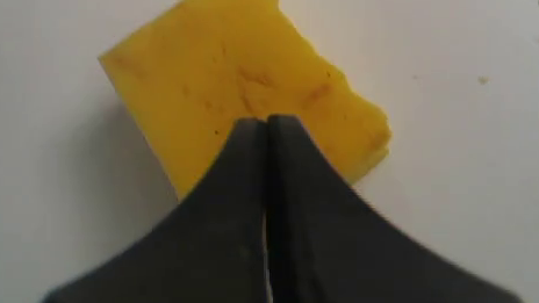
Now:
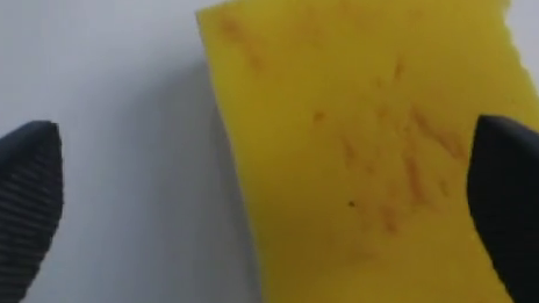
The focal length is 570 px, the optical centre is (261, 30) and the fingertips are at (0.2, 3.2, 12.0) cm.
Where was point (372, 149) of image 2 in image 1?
[220, 98]
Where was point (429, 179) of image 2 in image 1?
[255, 103]
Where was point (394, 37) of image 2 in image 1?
[216, 33]
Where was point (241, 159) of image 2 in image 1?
[147, 131]
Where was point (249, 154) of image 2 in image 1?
[151, 127]
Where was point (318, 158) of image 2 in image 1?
[191, 114]
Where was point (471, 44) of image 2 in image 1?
[260, 23]
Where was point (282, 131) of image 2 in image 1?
[167, 107]
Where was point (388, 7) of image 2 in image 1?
[208, 18]
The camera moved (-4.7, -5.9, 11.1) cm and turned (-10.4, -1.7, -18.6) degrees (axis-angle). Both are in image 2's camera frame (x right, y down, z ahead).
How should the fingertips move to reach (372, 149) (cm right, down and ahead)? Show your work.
Match in image 1: (220, 98)
Lens distortion: small
With the camera's turn undone = (220, 98) rotated by (10.4, 1.7, 18.6) degrees = (234, -18)
Parallax in y = -18 − 149 = -167 px
Pixels from centre = -18 − 30 = -48 px
Depth = (focal length × move down − pixels from centre × move ahead) ÷ parallax = (570 × (-5.9) − (-48) × 11.1) ÷ (-167) = (-3363 − (-532.8)) ÷ (-167) = -2830.2 ÷ (-167) = 16.9 cm
Right of the camera = (x − centre x) × depth ÷ focal length = (372 − 261) × 16.9 ÷ 570 = 3.3 cm
Down from the camera = (y − centre y) × depth ÷ focal length = (149 − 30) × 16.9 ÷ 570 = 3.5 cm
Offset = (right, down, depth) − fingertips = (3.3, 3.5, 16.9) − (0.2, 3.2, 12.0) = (3.1, 0.3, 4.9) cm
Between the fingers? no
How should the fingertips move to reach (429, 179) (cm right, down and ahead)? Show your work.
Match in image 1: (255, 103)
Lens distortion: small
With the camera's turn undone = (255, 103) rotated by (10.4, 1.7, 18.6) degrees = (265, -2)
Parallax in y = -2 − 179 = -181 px
Pixels from centre = -2 − 30 = -32 px
Depth = (focal length × move down − pixels from centre × move ahead) ÷ parallax = (570 × (-5.9) − (-32) × 11.1) ÷ (-181) = (-3363 − (-355.2)) ÷ (-181) = -3007.8 ÷ (-181) = 16.6 cm
Right of the camera = (x − centre x) × depth ÷ focal length = (429 − 261) × 16.6 ÷ 570 = 4.9 cm
Down from the camera = (y − centre y) × depth ÷ focal length = (179 − 30) × 16.6 ÷ 570 = 4.3 cm
Offset = (right, down, depth) − fingertips = (4.9, 4.3, 16.6) − (0.2, 3.2, 12.0) = (4.7, 1.1, 4.6) cm
Between the fingers? no
